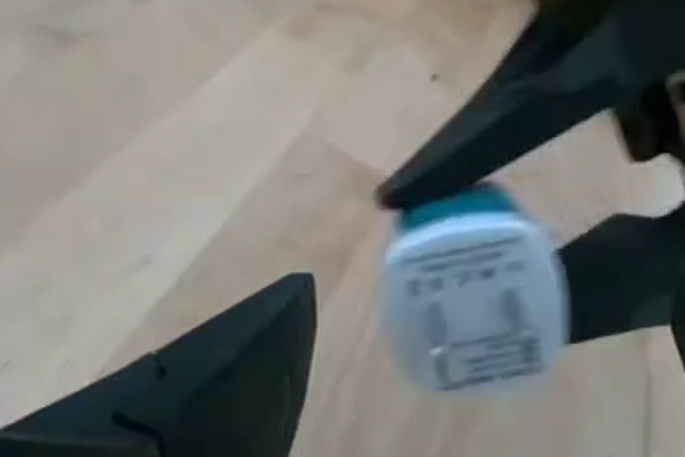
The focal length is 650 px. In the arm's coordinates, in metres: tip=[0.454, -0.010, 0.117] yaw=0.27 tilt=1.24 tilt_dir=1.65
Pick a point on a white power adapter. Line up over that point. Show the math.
White power adapter: at (475, 308)
Where the gripper would land: (493, 295)
Offset right in the picture ≈ -0.004 m
Offset up in the picture ≈ -0.004 m
Picture right, in the arm's axes = (cos(yaw), sin(yaw)) = (cos(0.27), sin(0.27)) = (0.964, 0.267)
Picture up, in the arm's axes = (-sin(yaw), cos(yaw)) = (-0.267, 0.964)
Move = offset right × picture right + offset up × picture up = -0.004 × (0.964, 0.267) + (-0.004) × (-0.267, 0.964) = (-0.003, -0.005) m
New position = tip + move = (0.454, -0.010) + (-0.003, -0.005) = (0.451, -0.015) m
Length of the move = √((-0.003)² + (-0.005)²) = 0.006 m
Lined up already (within 0.02 m)? 0.006 < 0.02, so yes
